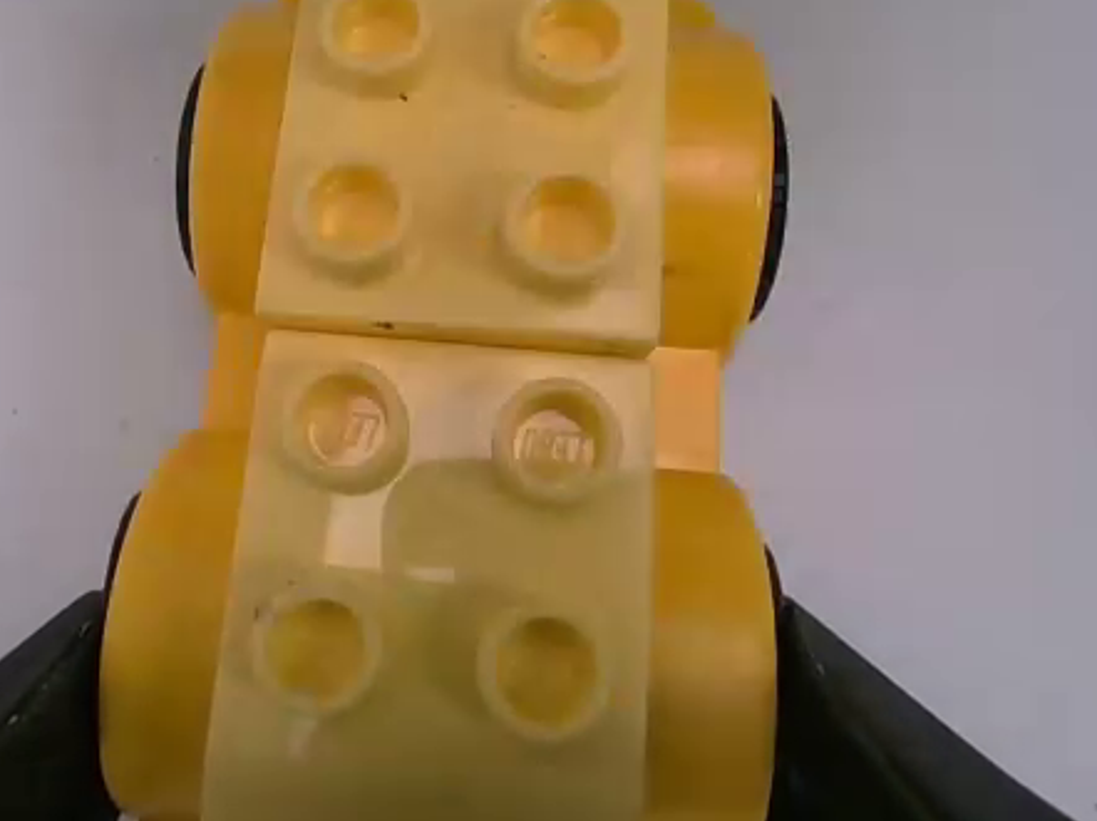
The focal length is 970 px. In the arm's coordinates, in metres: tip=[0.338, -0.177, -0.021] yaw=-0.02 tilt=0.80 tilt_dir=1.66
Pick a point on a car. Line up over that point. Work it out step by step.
Car: pixel (460, 266)
Spot straight below the gripper: (423, 651)
Offset right in the image ≈ 0.006 m
Offset up in the image ≈ 0.028 m
Image right, in the arm's axes = (cos(yaw), sin(yaw)) = (cos(-0.02), sin(-0.02)) = (1.000, -0.020)
Image up, in the arm's axes = (-sin(yaw), cos(yaw)) = (0.020, 1.000)
Move = offset right · image right + offset up · image up = 0.006 · (1.000, -0.020) + 0.028 · (0.020, 1.000) = (0.007, 0.028) m
Target = tip + move = (0.338, -0.177) + (0.007, 0.028) = (0.345, -0.149) m
Distance to move = √(0.007² + 0.028²) = 0.029 m
Lined up already (within 0.02 m)? 0.029 ≥ 0.02, so no
